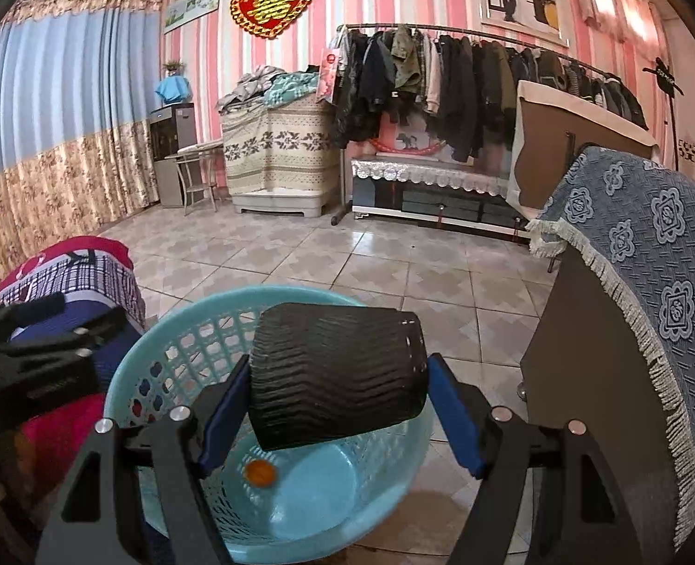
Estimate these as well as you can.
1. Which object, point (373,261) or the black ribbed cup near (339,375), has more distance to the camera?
Point (373,261).
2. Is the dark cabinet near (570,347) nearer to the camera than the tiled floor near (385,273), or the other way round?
The dark cabinet.
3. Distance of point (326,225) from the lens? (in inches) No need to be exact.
About 70 inches.
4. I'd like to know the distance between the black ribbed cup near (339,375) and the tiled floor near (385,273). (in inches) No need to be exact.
About 47 inches.
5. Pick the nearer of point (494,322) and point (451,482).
Point (451,482).
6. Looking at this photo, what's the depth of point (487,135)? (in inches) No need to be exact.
About 63 inches.
